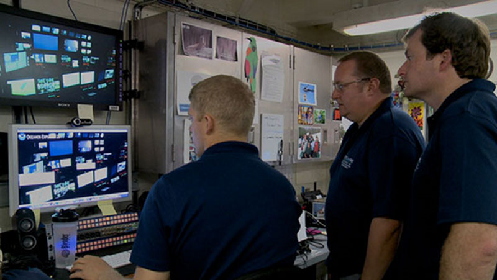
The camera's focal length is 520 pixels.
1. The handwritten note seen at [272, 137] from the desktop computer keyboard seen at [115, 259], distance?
120.6 centimetres
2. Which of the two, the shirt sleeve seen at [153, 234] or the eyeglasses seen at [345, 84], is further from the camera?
The eyeglasses
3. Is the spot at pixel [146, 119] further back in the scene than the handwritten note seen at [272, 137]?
No
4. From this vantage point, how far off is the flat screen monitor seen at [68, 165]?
214.9 centimetres
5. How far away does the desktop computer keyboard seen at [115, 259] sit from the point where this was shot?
202.1 centimetres
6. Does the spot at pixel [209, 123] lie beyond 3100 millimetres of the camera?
No
